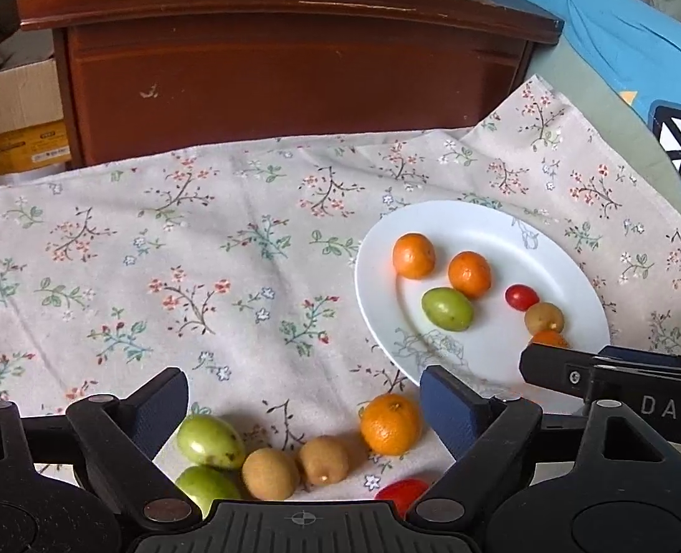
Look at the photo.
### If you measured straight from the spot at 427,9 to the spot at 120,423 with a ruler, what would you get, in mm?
The distance is about 375 mm.

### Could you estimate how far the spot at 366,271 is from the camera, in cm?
31.9 cm, roughly.

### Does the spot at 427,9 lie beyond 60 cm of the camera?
no

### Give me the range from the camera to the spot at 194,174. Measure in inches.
The camera is 14.4 in from the spot at 194,174.

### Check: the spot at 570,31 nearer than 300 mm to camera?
no

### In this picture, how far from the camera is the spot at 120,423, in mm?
It's about 95 mm away.

